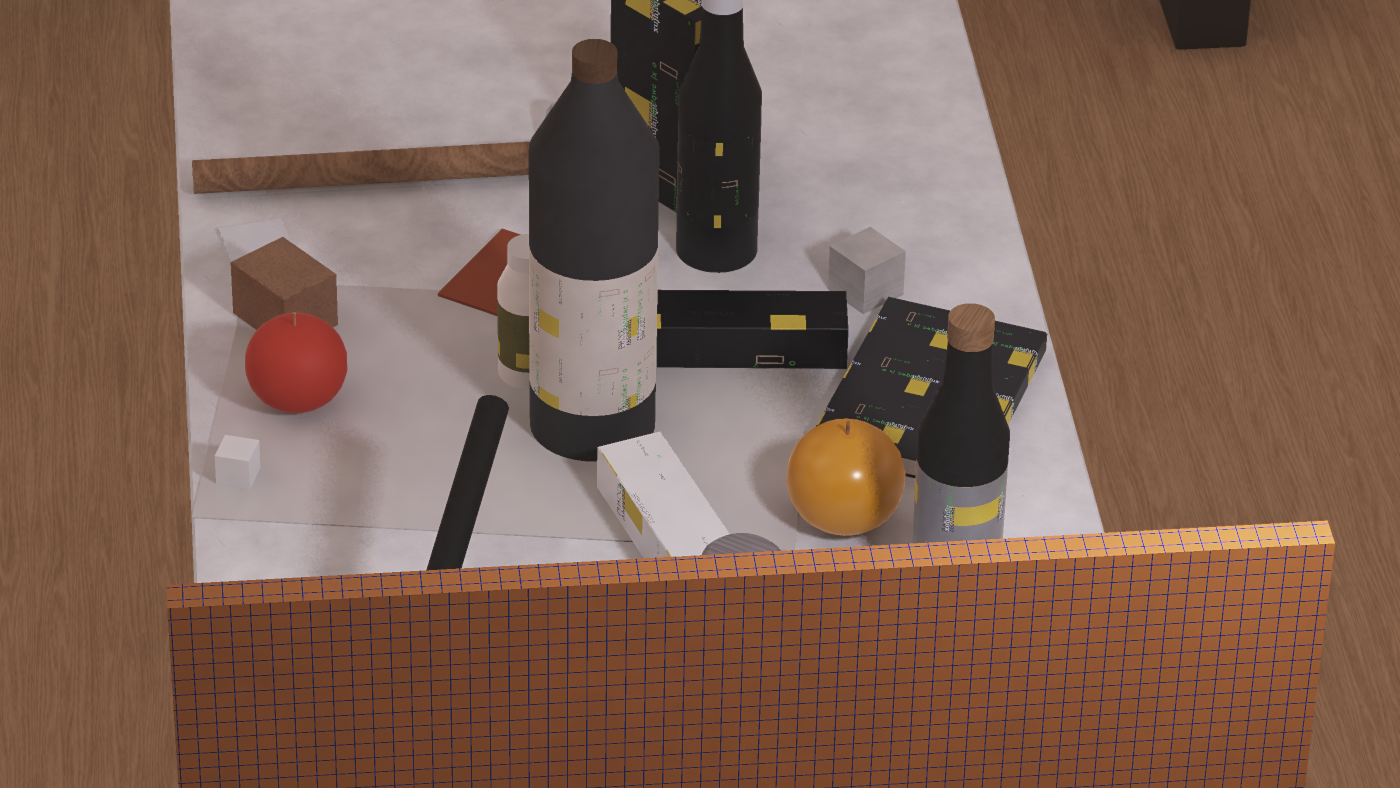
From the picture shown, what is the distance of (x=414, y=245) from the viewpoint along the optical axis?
3599mm

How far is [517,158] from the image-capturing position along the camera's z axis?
3.654m

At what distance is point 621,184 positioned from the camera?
10.696ft

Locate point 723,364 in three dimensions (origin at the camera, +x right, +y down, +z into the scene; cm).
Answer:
(1.7, -2.1, 348.2)

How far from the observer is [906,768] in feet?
9.066

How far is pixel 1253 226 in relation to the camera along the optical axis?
4899 millimetres

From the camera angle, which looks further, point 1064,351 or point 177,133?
point 1064,351

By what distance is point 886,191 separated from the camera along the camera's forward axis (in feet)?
12.022

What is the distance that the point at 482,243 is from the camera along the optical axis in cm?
360.2

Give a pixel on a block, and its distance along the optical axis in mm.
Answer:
[237,461], 3353 mm

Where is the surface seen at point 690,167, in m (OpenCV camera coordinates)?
(-0.007, -0.163, 3.532)

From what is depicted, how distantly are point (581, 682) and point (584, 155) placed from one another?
639 mm

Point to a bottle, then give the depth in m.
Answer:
(963, 440), 3.181 m

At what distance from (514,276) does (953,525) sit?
0.392 meters

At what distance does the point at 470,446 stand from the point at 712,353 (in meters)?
0.307

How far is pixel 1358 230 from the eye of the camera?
4.897m

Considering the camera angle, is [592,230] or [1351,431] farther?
[1351,431]

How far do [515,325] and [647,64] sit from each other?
264mm

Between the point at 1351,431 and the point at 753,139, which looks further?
the point at 1351,431
